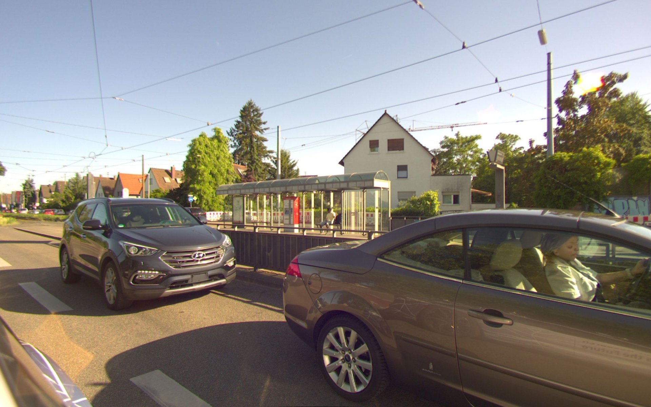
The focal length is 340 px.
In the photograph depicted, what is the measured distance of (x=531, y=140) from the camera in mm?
24820

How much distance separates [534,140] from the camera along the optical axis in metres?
24.7

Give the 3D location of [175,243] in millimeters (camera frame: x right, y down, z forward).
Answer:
(-2083, 578, 4874)

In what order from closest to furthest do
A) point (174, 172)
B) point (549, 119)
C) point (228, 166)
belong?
point (549, 119) < point (228, 166) < point (174, 172)

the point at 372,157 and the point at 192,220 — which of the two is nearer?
the point at 192,220

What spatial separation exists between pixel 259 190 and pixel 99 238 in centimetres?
1442

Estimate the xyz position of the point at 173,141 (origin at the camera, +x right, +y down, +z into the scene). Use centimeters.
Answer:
(-1590, -643, 3661)

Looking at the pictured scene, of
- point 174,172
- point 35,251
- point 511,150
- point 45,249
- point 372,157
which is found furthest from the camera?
point 174,172

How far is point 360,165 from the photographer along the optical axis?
122ft

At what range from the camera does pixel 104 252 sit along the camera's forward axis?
5056 millimetres

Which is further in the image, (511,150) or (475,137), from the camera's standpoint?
(475,137)

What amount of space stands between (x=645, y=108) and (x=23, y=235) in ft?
186

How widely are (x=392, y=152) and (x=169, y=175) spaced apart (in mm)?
55880

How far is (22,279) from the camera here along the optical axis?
7.10 metres

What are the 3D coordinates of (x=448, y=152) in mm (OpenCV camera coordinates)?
(20722, -7919, 54803)

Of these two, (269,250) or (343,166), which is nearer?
(269,250)

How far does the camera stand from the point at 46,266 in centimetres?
867

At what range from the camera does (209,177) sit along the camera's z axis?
146ft

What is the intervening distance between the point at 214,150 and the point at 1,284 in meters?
42.2

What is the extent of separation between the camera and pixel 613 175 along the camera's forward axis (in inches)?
723

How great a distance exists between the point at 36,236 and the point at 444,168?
167ft

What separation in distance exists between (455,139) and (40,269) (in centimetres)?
5529

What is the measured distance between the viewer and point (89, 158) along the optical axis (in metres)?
24.6
